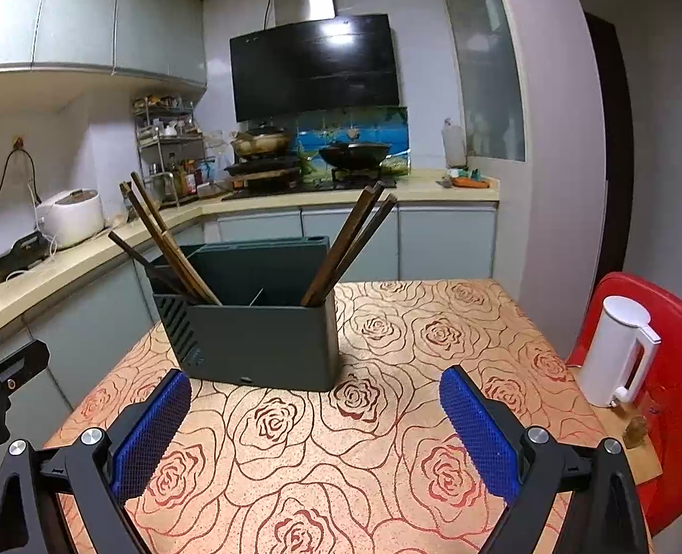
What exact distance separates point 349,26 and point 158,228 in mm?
1524

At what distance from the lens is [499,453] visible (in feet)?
0.23

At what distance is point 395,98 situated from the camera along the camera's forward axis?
1325mm

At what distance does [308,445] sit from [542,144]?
923mm

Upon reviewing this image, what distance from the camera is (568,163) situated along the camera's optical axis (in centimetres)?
69.2

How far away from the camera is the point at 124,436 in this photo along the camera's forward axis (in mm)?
64

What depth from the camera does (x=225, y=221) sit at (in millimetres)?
1209

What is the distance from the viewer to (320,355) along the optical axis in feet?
1.05

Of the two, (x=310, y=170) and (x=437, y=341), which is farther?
(x=310, y=170)

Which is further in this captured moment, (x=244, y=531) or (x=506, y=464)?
(x=244, y=531)

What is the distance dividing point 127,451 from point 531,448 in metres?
0.11

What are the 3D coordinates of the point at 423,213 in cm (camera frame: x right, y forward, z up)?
(30.6, 109.6, 23.3)

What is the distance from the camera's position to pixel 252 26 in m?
1.29

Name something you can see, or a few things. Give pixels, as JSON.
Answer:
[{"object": "white plastic kettle", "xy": [619, 356]}]

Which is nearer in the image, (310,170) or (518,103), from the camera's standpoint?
(518,103)

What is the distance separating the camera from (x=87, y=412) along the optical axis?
0.28m

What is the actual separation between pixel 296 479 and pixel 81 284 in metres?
0.76

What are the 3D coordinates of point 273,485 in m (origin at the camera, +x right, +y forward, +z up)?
(-0.056, 0.225, -0.185)
